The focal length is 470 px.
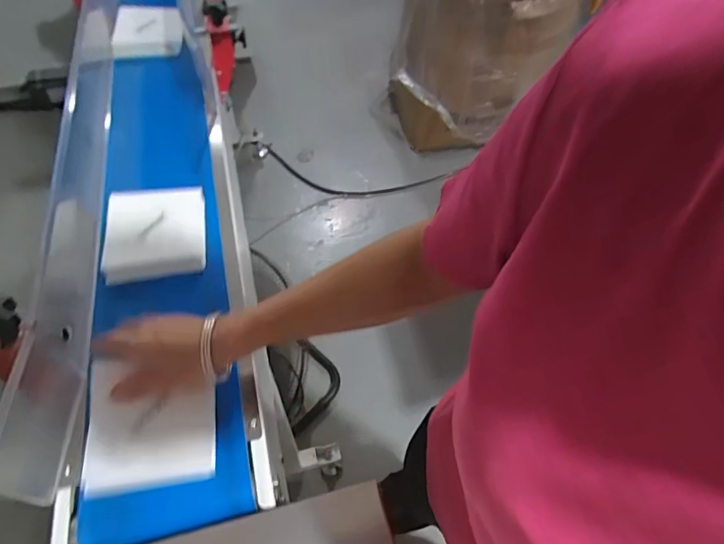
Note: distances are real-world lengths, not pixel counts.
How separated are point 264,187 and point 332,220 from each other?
35.2 centimetres

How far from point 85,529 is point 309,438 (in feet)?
3.223

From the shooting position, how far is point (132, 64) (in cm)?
83.3

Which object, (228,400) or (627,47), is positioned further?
(228,400)

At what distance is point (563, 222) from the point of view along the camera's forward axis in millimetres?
207

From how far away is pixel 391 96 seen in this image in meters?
2.369

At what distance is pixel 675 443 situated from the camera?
0.176 meters

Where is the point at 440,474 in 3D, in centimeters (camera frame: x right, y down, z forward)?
(7.4, 19.1, 44.2)

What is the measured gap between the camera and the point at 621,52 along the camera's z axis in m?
0.197

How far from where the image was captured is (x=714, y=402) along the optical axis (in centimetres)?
16.5

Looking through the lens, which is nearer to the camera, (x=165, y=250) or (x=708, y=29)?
(x=708, y=29)

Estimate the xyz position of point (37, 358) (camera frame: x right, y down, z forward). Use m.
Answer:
(-0.319, 0.085, 0.461)

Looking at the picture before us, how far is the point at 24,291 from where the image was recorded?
5.845 feet

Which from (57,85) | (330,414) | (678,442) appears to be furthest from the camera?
(330,414)

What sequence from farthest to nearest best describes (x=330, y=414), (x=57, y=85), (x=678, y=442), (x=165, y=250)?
(x=330, y=414) > (x=57, y=85) > (x=165, y=250) > (x=678, y=442)

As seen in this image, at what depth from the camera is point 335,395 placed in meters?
1.393

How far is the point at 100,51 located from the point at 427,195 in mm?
1322

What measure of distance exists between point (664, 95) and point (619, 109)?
1.5 centimetres

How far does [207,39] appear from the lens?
32.03 inches

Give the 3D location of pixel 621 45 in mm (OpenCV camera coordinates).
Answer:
(110, -96, 198)

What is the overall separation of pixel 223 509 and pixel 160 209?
0.370 metres

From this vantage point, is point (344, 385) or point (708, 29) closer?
point (708, 29)

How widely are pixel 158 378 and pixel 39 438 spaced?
124 millimetres
